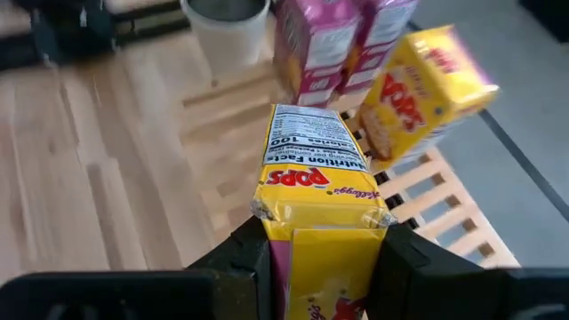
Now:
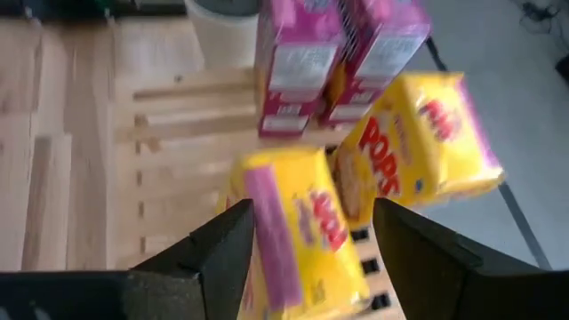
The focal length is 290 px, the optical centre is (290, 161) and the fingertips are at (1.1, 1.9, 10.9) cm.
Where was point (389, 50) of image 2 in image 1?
[389, 19]
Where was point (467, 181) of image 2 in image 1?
[473, 97]
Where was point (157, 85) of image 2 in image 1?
[198, 92]
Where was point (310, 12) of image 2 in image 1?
[330, 3]
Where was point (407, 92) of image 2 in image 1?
[413, 46]
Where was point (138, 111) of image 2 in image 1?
[190, 115]
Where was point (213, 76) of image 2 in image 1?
[241, 75]
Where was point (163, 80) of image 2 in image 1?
[199, 87]
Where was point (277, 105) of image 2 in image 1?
[310, 82]
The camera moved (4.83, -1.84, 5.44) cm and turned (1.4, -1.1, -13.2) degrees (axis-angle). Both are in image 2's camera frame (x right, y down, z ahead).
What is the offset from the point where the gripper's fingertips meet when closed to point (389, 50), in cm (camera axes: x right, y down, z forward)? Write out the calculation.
Match in image 1: (389, 19)
Lens distortion: small
Corrected for the turn = (389, 19) rotated by (-1.4, 1.1, 13.2) degrees = (423, 53)
Disparity in x = 423 − 389 = 34 px
Pixels from centre = 423 − 290 = 133 px
Depth = (focal length × move right − pixels from centre × move ahead) / disparity = (290 × 4.83 − 133 × 5.44) / 34 = (1400.7 − 723.52) / 34 = 677.18 / 34 = 19.9 cm
Right of the camera = (x − centre x) × depth / focal length = (389 − 290) × 19.9 / 290 = 6.8 cm
Down from the camera = (y − centre y) × depth / focal length = (50 − 161) × 19.9 / 290 = -7.6 cm
Offset = (right, down, depth) − fingertips = (6.8, -7.6, 19.9) − (1.1, 1.9, 10.9) = (5.7, -9.5, 9.0) cm
Is that point where the fingertips would close? no
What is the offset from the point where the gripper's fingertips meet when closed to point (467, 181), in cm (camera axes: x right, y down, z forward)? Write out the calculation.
Match in image 1: (473, 97)
Lens distortion: small
Corrected for the turn = (473, 97) rotated by (-1.4, 1.1, 13.2) degrees = (489, 148)
Disparity in y = 148 − 181 = -33 px
Pixels from centre = 148 − 161 = -13 px
Depth = (focal length × move down − pixels from centre × move ahead) / disparity = (290 × (-1.84) − (-13) × 5.44) / (-33) = (-533.6 − (-70.72)) / (-33) = -462.88 / (-33) = 14.0 cm
Right of the camera = (x − centre x) × depth / focal length = (467 − 290) × 14.0 / 290 = 8.5 cm
Down from the camera = (y − centre y) × depth / focal length = (181 − 161) × 14.0 / 290 = 1.0 cm
Offset = (right, down, depth) − fingertips = (8.5, 1.0, 14.0) − (1.1, 1.9, 10.9) = (7.4, -0.9, 3.1) cm
Is that point where the fingertips would close? no
